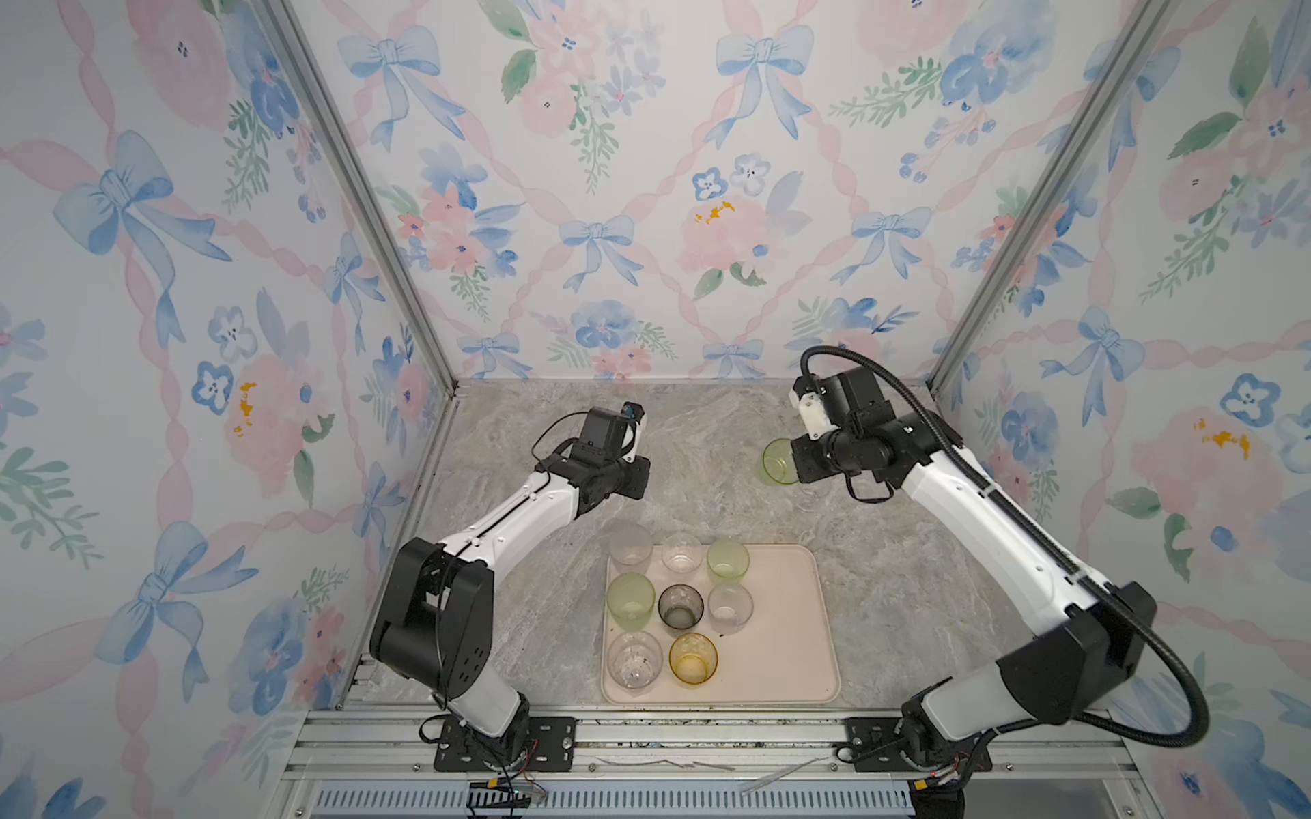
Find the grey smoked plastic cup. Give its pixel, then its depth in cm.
(681, 606), 87.8 cm
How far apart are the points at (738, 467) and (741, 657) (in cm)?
39.0
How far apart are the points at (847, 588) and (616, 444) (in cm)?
51.7
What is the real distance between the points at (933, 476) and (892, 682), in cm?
48.3
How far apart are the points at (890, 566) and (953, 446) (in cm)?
49.3
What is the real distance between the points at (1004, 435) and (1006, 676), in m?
0.72
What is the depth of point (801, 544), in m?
0.97
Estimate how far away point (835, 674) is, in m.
0.82
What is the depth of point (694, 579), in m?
0.91
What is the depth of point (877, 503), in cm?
64.2
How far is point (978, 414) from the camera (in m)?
1.14
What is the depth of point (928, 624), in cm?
88.3
